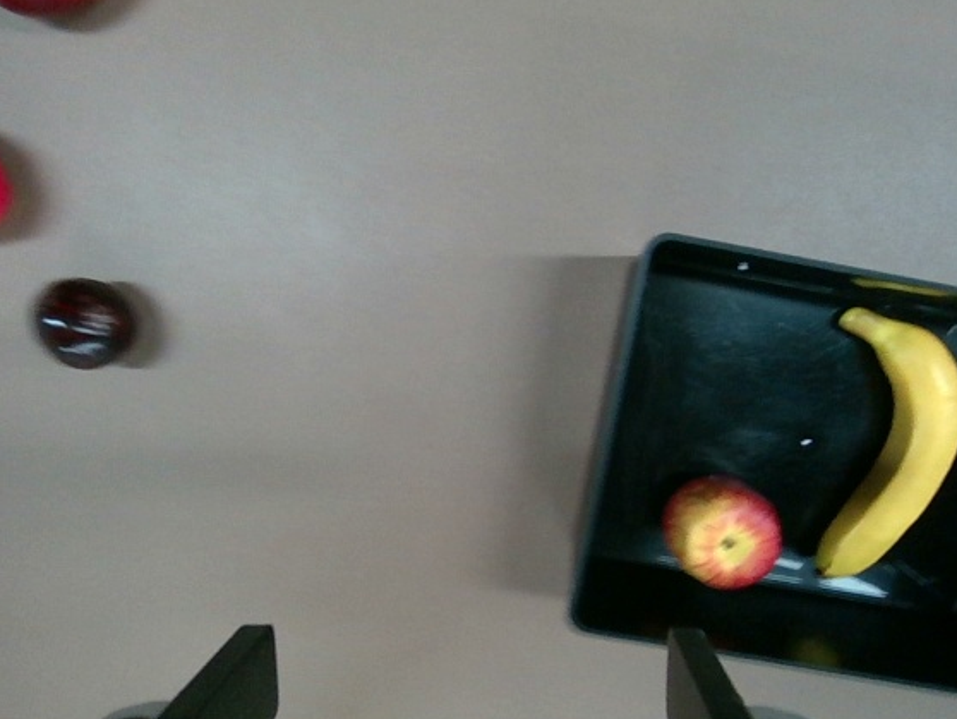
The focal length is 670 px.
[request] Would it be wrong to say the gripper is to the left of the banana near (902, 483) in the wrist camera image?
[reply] no
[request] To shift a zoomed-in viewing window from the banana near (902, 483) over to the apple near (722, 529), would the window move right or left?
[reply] left
